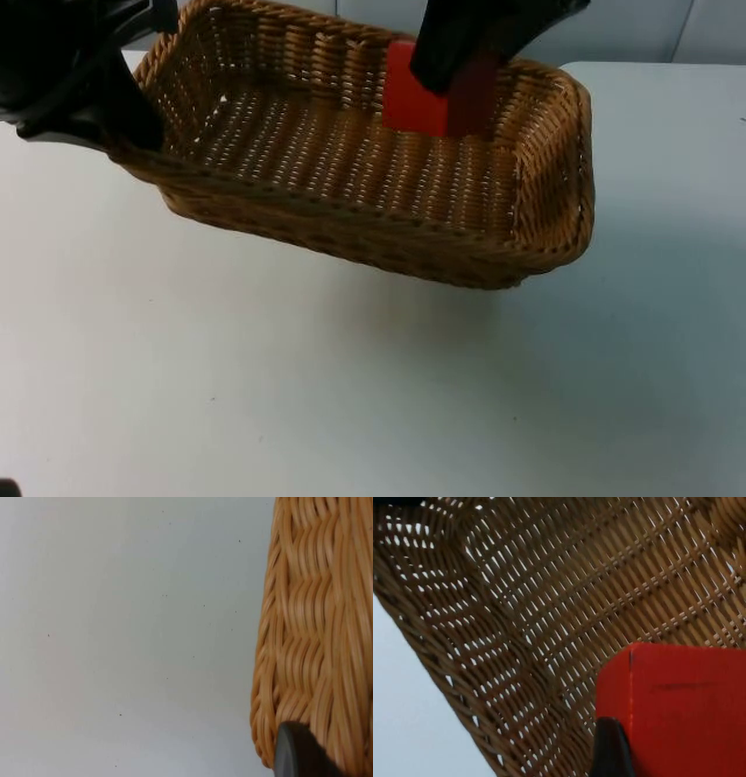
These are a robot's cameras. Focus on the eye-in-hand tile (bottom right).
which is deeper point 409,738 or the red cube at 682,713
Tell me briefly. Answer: Point 409,738, by depth.
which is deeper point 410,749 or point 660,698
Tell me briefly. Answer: Point 410,749, by depth.
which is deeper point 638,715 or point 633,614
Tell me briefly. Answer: Point 633,614, by depth.
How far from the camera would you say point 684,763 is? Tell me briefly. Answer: About 10.2 cm from the camera.
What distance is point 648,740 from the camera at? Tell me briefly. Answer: 10.1 cm or so.
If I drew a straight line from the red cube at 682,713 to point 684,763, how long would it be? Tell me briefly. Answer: Roughly 1.4 cm in a straight line.
